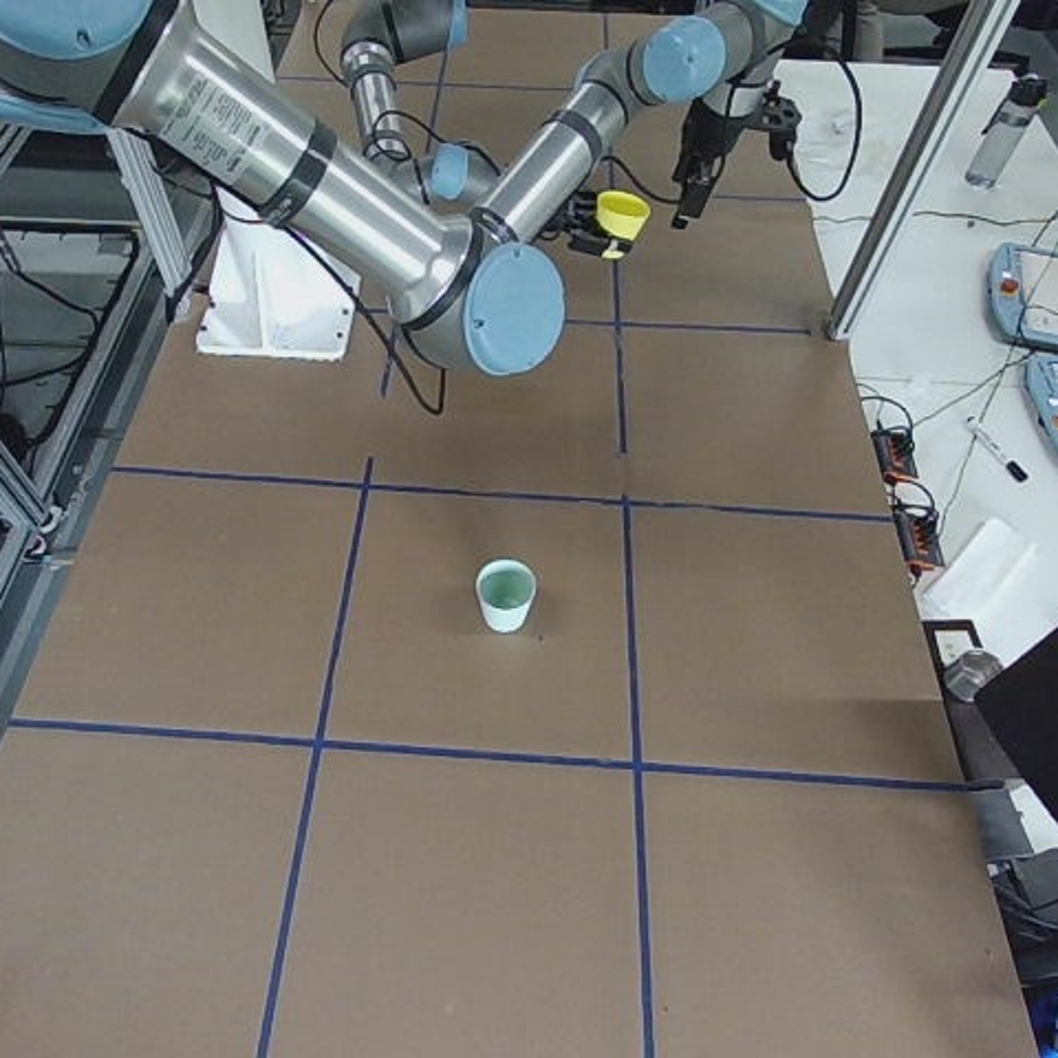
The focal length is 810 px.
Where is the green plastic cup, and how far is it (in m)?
(505, 587), 1.118 m
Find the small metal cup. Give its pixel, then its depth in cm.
(966, 677), 108.3 cm
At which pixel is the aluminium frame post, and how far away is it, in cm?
(977, 36), 101.6 cm
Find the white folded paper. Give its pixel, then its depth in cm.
(986, 571), 127.1 cm
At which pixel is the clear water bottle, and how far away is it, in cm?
(1010, 122), 180.3 cm
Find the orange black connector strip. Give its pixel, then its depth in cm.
(918, 530), 128.7 cm
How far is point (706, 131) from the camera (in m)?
1.012
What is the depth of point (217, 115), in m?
0.604
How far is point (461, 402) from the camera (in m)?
1.354
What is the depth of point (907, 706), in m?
1.053
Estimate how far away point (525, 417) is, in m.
1.340
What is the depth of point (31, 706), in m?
1.051
